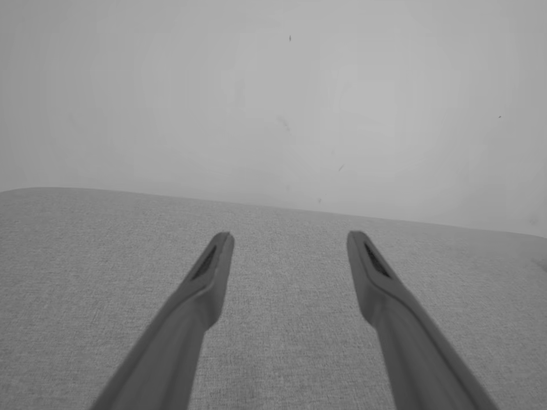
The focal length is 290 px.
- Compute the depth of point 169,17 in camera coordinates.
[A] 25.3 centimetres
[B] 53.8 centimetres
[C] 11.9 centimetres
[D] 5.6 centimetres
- B
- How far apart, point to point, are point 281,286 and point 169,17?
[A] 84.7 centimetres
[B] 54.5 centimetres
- B
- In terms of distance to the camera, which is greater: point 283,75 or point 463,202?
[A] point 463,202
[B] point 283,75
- A
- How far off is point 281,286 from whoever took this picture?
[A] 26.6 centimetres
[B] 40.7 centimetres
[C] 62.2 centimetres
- A
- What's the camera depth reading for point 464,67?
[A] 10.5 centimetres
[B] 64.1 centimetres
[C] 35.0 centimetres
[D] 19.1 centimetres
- B
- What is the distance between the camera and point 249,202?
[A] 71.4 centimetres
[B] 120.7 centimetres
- A
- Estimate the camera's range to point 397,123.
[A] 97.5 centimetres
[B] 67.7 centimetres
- B
